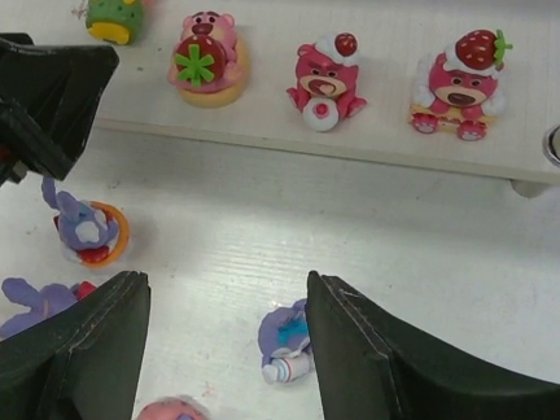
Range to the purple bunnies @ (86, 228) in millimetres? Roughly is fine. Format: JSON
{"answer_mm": 320}
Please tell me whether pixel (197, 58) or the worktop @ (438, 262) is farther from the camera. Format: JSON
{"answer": "worktop @ (438, 262)"}
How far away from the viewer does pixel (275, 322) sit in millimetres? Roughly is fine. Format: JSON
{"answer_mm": 318}
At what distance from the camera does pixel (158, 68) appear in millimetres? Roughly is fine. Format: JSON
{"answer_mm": 361}
